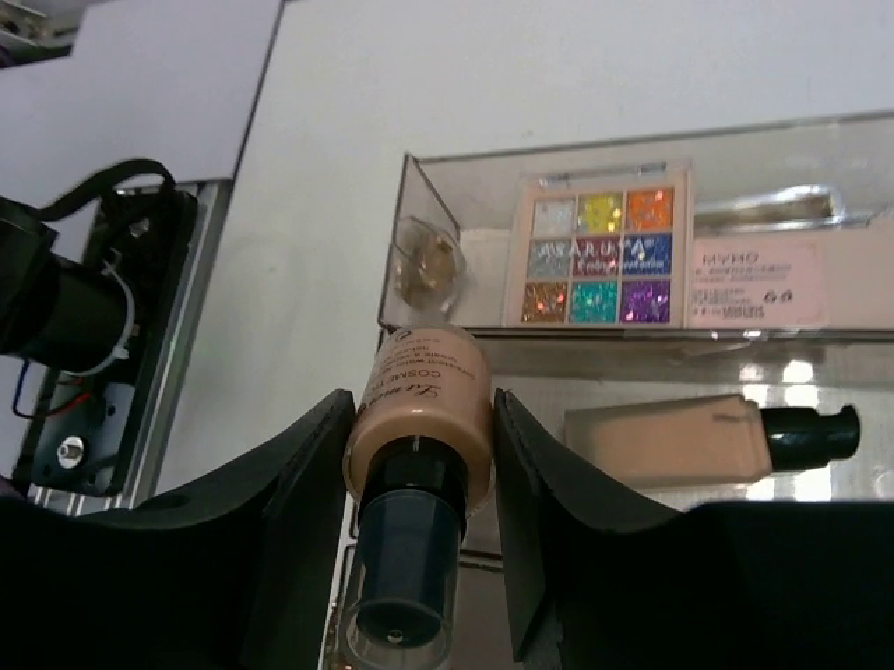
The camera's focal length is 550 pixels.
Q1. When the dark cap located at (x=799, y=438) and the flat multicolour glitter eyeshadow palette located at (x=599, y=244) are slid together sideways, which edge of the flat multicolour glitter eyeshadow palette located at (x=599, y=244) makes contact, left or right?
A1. Right.

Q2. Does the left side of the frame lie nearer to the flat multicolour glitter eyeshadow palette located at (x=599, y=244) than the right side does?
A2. No.

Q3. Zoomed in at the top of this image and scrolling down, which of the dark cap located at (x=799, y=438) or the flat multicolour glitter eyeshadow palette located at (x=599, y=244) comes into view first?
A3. The flat multicolour glitter eyeshadow palette.

